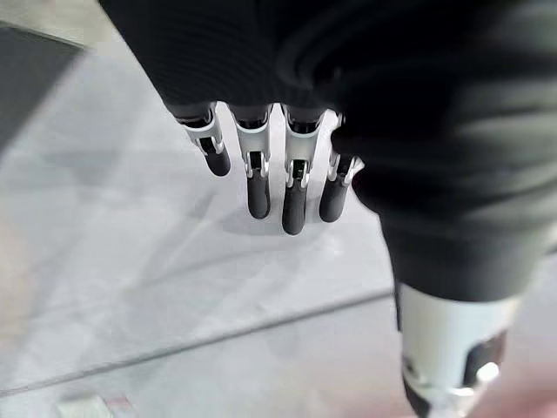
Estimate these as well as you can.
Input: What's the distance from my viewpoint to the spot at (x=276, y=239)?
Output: 0.222 metres
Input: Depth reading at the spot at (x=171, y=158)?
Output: 0.228 metres
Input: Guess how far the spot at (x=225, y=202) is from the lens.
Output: 0.225 metres
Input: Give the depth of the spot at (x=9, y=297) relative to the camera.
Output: 0.356 metres
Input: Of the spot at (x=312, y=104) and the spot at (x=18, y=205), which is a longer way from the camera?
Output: the spot at (x=18, y=205)
